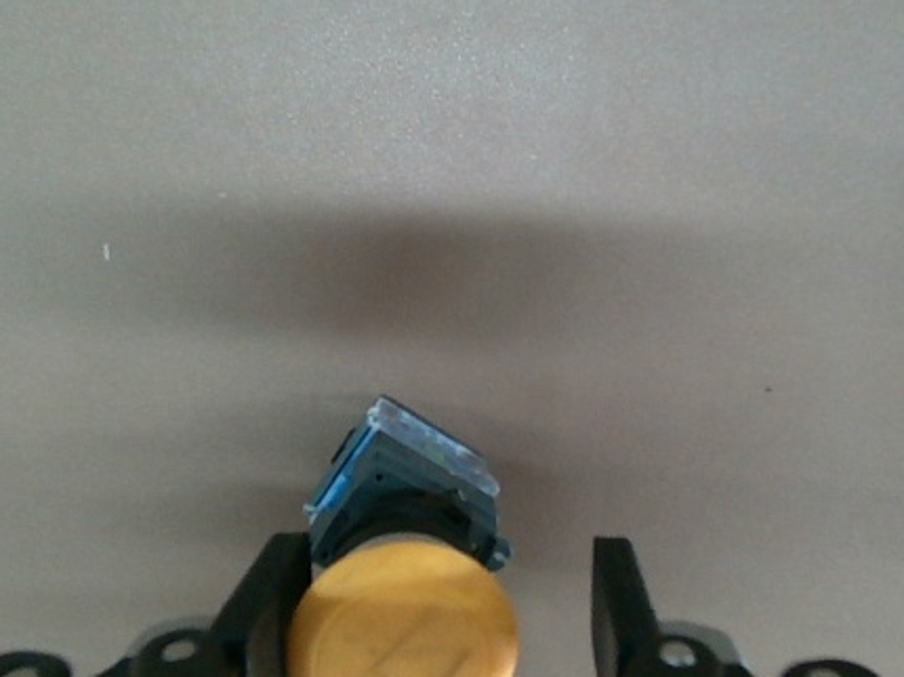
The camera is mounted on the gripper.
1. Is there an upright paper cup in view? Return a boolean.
False
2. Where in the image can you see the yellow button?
x=404, y=644
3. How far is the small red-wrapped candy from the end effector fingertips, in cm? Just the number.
No small red-wrapped candy visible
